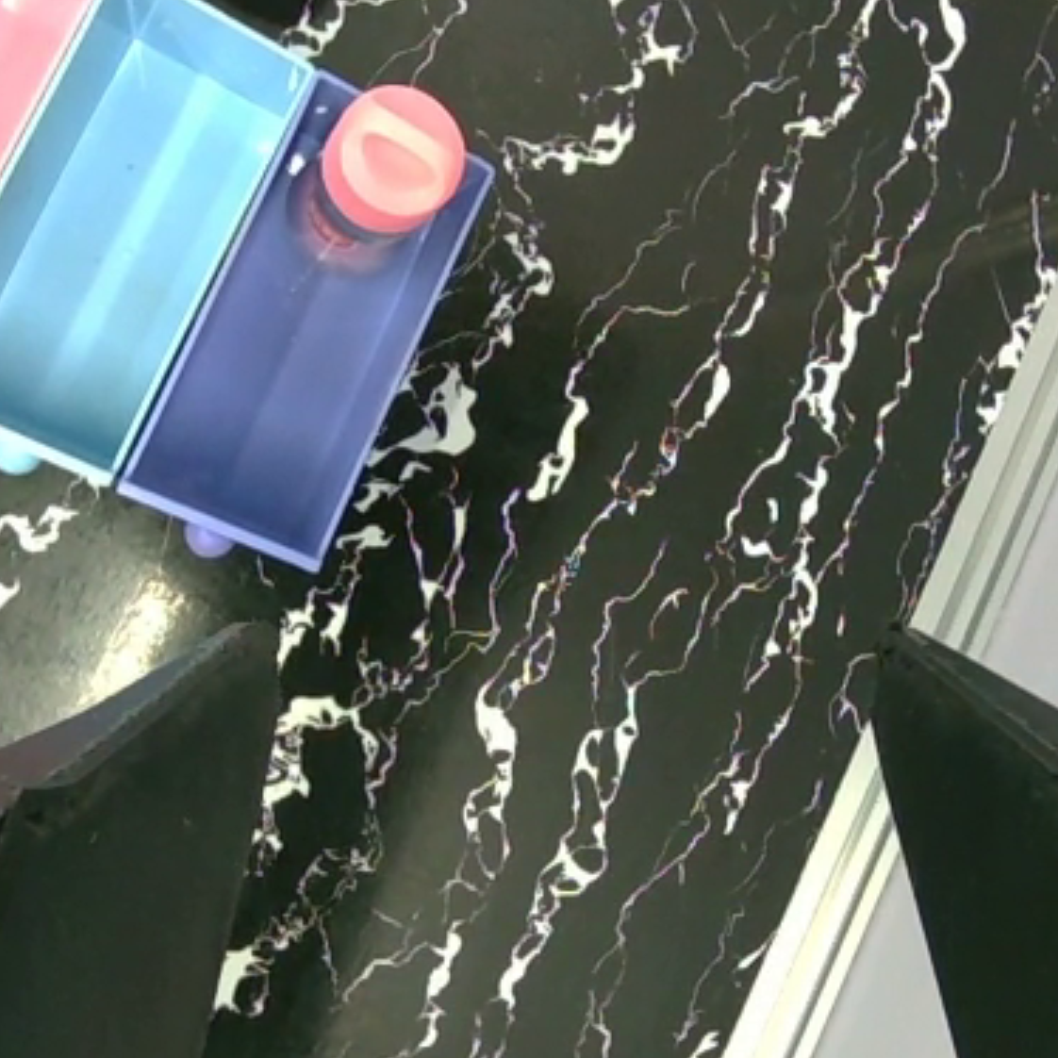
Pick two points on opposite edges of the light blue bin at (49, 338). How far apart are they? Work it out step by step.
Real size ≈ 8.8 cm
Edges: (1, 181), (205, 287)
Size in pixels = √((205 − 1)² + (287 − 181)²) = 230 px
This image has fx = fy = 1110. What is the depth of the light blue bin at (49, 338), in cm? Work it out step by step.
Depth = focal length × real size / size in pixels = 1110 × 8.8 / 230 = 42.5 cm
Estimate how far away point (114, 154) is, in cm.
44.0
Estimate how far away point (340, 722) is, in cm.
47.9
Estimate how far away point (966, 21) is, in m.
0.571
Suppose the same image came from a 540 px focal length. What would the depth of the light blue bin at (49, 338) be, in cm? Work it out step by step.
Depth = focal length × real size / size in pixels = 540 × 8.8 / 230 = 20.7 cm
